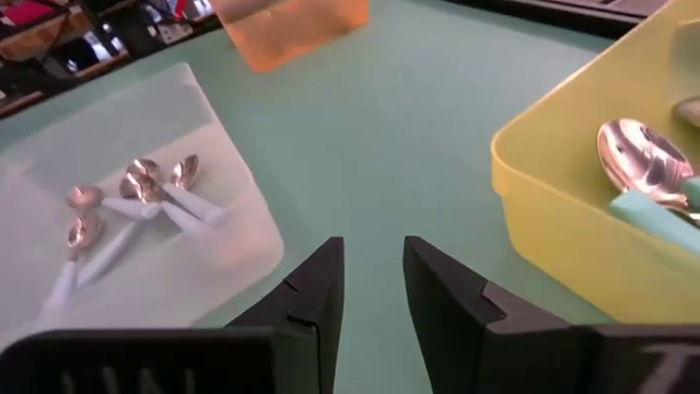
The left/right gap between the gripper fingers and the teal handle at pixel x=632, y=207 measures 11.4 cm to the right.
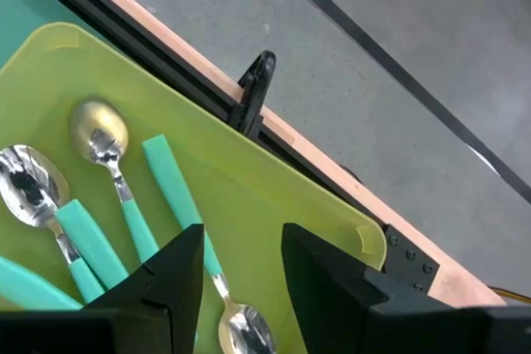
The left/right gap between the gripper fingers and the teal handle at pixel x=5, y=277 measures 13.7 cm to the left.
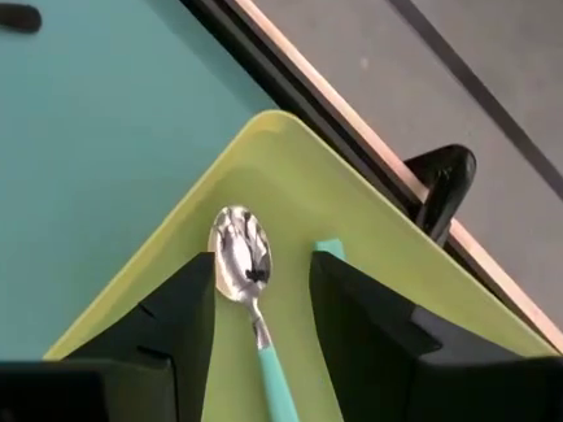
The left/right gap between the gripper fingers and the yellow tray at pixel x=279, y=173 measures 1.8 cm to the right.
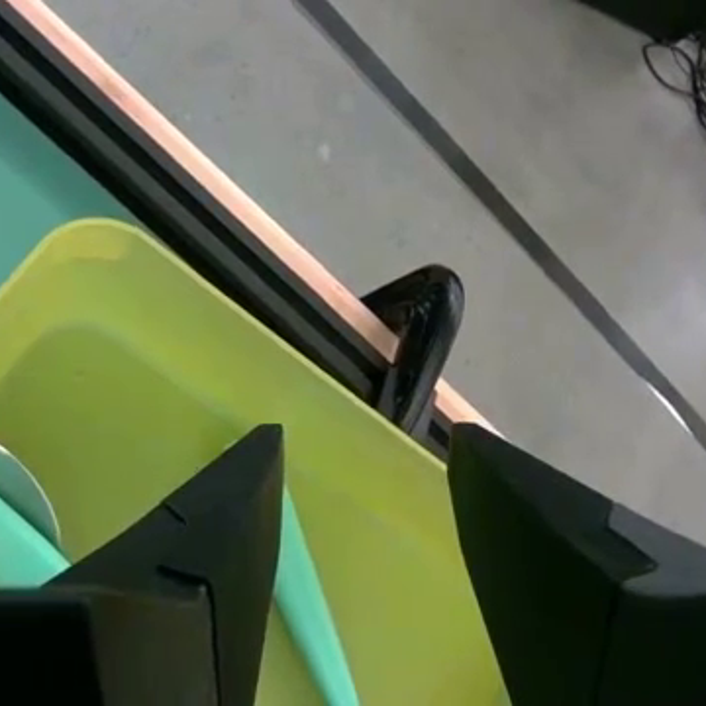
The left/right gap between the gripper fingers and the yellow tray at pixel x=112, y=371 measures 8.2 cm to the left.
